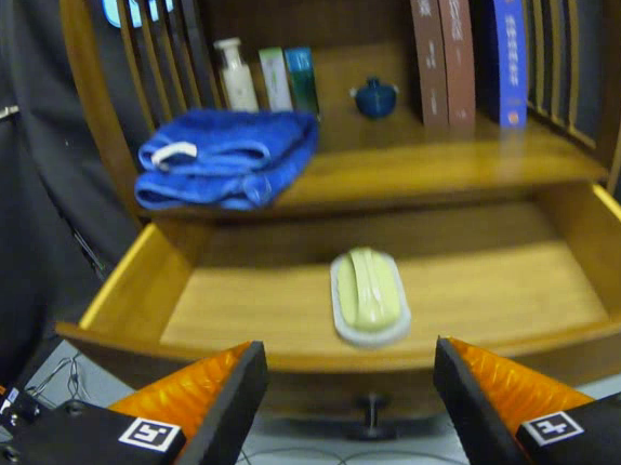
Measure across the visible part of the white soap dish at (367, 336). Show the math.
Actual size ≈ 7.7 cm
Opposite edges: (331, 306), (403, 288)
Apparent size = √((403 − 331)² + (306 − 288)²) = 74 px
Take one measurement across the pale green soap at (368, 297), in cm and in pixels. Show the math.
Actual size ≈ 7.7 cm
Opposite edges: (332, 307), (404, 288)
Apparent size = √((404 − 332)² + (307 − 288)²) = 74 px
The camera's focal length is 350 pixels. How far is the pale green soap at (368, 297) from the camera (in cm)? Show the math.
Distance = focal length × actual size / apparent size = 350 × 7.7 / 74 = 36.4 cm
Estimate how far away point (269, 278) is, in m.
0.413
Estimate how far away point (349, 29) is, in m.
0.553
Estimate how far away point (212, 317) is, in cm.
36.2
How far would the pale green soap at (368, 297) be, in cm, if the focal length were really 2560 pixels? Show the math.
Distance = focal length × actual size / apparent size = 2560 × 7.7 / 74 = 266.4 cm
